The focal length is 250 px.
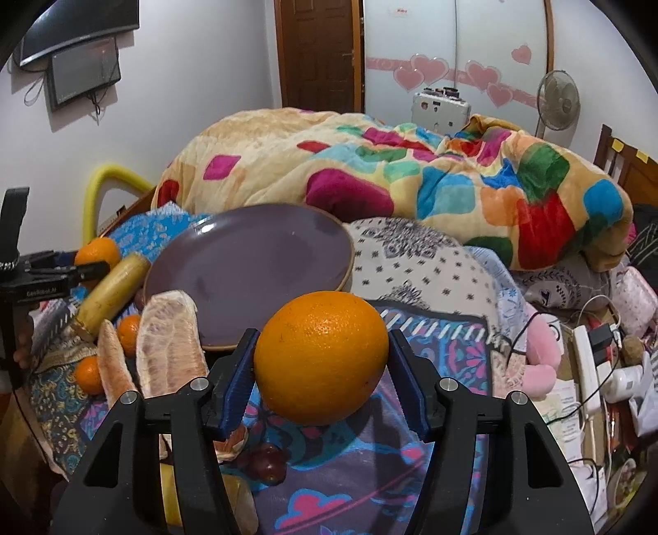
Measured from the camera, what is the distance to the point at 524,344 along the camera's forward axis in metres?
0.297

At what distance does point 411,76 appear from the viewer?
1343 mm

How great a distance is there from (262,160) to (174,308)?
0.459 meters

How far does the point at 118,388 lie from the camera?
109mm

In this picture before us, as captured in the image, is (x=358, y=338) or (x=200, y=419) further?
(x=358, y=338)

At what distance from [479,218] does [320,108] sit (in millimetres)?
2431

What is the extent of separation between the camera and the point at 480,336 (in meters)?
0.157

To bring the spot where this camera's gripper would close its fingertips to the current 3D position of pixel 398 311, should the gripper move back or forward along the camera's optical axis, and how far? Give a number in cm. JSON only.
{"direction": "forward", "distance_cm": 5.1}

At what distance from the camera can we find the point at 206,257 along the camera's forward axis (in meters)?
0.240

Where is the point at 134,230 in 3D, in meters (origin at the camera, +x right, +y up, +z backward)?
(-0.291, 0.066, -0.313)

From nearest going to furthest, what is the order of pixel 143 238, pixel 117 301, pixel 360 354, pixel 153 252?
pixel 360 354, pixel 117 301, pixel 153 252, pixel 143 238

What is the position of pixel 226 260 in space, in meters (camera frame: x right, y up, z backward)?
(-0.092, 0.012, -0.235)

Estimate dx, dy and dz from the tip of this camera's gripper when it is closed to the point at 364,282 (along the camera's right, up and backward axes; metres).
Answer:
(0.035, 0.029, -0.081)

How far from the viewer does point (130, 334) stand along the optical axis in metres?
0.142

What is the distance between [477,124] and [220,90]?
5.891 ft

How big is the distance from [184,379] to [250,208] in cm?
21.4

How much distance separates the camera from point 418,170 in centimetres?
43.8

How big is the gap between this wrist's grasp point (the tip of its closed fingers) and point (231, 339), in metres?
0.065

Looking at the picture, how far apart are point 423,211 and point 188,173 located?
60.1 cm

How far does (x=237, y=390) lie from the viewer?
0.078 m

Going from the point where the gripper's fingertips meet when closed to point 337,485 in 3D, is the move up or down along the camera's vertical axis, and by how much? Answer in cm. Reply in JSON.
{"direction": "down", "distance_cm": 7.6}

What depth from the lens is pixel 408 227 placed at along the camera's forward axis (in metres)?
0.252

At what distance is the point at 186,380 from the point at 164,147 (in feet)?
5.295

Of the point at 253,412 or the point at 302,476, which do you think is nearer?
the point at 302,476

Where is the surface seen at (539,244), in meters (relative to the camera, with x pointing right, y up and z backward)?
(0.397, 0.053, -0.336)

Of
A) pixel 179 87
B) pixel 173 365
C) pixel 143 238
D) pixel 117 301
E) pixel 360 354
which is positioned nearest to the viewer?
pixel 360 354

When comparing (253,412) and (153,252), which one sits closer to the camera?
(253,412)
